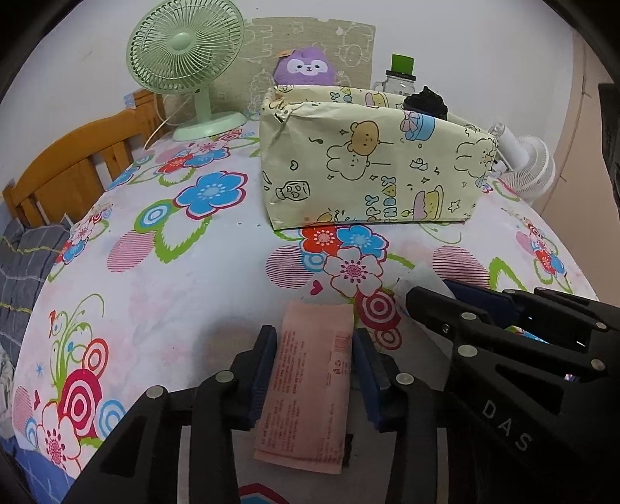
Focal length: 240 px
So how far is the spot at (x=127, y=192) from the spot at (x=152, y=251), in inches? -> 6.9
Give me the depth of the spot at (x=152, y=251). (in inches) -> 6.7
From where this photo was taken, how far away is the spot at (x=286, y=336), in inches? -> 4.8
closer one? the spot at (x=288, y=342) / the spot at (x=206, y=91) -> spot at (x=288, y=342)
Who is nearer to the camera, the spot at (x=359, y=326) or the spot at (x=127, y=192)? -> spot at (x=359, y=326)
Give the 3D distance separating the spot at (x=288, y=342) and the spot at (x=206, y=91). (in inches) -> 20.7
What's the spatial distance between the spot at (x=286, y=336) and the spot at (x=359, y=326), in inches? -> 1.7
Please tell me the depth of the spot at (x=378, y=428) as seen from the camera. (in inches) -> 2.5
